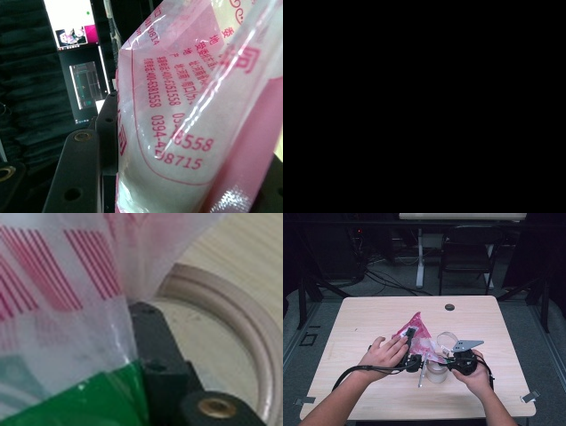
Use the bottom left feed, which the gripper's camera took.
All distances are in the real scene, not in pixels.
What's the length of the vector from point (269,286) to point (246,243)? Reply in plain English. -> About 3.5 cm, straight-line.
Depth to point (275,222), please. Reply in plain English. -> 28.6 cm.
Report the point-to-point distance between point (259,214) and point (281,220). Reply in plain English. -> Looks like 1.4 cm.
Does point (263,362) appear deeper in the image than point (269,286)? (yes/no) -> no
